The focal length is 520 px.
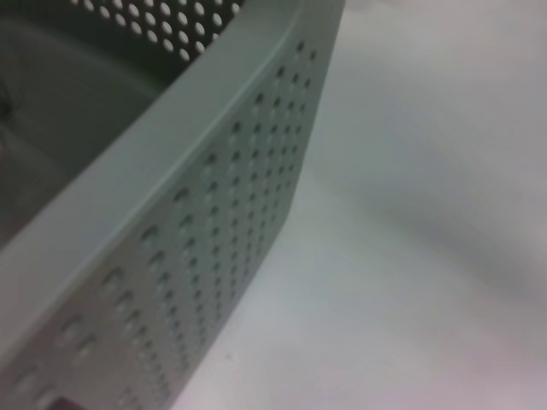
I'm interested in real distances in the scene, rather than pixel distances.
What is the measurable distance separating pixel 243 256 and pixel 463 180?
14.8cm

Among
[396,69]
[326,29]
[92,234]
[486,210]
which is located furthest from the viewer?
[396,69]

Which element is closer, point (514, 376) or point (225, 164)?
point (225, 164)

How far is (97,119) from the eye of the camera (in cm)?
27.2

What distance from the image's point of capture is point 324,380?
0.703 feet

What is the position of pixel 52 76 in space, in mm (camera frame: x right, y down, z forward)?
(-117, -72, 285)

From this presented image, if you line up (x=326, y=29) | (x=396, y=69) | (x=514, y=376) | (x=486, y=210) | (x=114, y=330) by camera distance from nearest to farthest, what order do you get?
(x=114, y=330) < (x=326, y=29) < (x=514, y=376) < (x=486, y=210) < (x=396, y=69)

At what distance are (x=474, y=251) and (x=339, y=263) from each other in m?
0.066

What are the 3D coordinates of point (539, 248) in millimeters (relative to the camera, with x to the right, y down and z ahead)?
(131, 20, 254)

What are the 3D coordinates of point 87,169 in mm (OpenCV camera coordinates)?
(-25, -5, 72)

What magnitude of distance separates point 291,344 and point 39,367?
148 mm

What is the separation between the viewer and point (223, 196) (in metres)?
0.126

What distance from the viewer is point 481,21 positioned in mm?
341

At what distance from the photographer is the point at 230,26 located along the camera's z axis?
88 mm

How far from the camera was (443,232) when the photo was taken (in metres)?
0.255

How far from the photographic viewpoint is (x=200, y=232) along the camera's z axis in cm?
12.4

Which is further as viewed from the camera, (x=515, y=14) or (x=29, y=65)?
(x=515, y=14)

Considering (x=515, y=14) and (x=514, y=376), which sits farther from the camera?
(x=515, y=14)

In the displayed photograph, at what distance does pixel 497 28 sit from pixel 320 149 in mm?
159

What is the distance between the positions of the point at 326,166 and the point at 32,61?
0.172 m

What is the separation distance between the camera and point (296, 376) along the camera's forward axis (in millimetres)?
214

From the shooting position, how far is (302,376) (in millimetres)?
214
